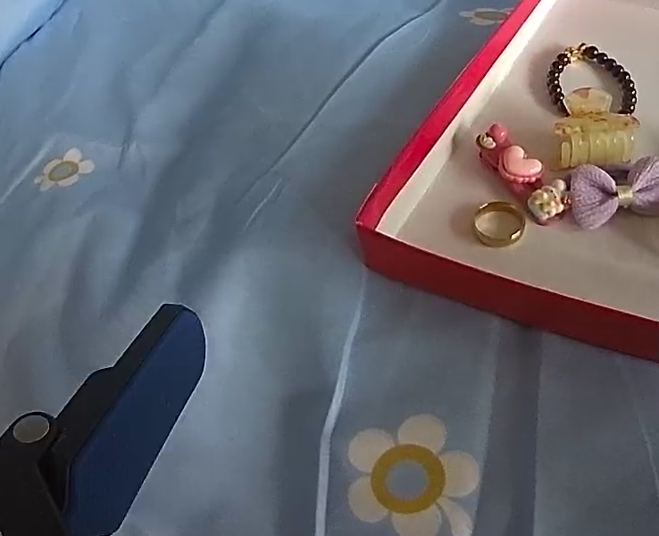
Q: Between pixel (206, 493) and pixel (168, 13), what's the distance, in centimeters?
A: 44.7 centimeters
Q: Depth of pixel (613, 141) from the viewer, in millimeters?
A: 221 millimeters
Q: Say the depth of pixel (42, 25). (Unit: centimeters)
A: 56.5 centimeters
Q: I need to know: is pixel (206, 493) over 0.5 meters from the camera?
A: nope
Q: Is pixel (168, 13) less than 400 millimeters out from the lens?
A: nope
